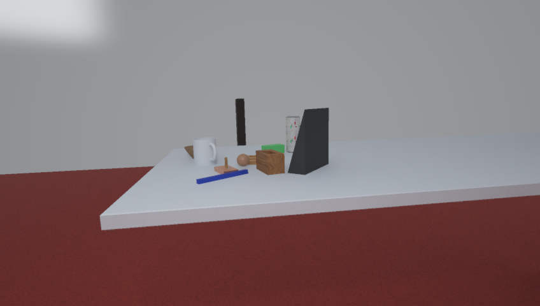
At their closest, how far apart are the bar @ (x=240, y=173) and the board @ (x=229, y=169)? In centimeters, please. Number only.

0.6

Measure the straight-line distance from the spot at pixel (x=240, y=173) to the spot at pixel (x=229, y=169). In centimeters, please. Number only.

3.9

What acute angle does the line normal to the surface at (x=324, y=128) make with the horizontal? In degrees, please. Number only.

0

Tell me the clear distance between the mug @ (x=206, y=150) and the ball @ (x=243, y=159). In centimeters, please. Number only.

6.1

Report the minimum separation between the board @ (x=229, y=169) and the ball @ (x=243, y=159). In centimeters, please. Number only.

3.3

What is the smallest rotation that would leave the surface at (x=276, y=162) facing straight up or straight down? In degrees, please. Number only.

90

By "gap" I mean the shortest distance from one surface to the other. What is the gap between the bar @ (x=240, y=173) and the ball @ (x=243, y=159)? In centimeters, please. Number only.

7.1

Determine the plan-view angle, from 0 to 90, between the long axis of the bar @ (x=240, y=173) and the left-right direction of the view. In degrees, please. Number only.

42

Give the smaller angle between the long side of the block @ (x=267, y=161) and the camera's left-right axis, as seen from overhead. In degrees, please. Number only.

68

